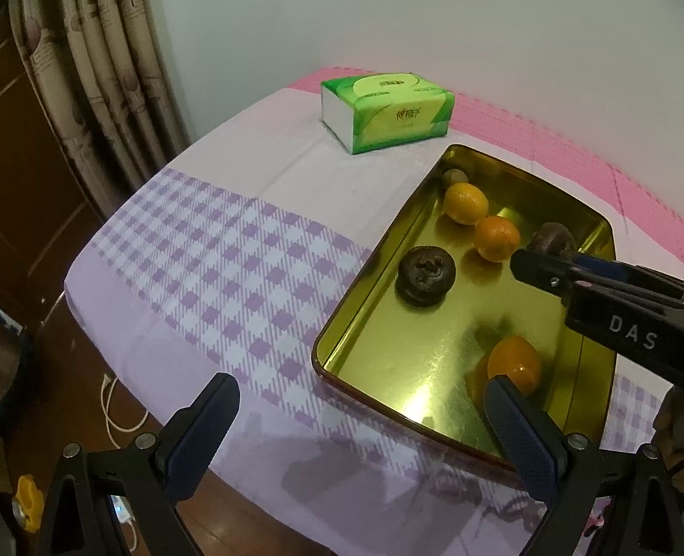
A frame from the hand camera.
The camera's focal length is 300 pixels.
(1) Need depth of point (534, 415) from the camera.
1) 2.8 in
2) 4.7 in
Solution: 1
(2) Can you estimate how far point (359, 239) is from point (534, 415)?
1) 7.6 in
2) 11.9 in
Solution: 1
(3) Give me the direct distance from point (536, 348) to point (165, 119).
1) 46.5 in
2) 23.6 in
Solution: 1
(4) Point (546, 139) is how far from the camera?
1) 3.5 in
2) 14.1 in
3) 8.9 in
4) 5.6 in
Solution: 2
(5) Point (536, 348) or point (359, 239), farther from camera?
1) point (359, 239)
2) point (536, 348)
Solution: 1
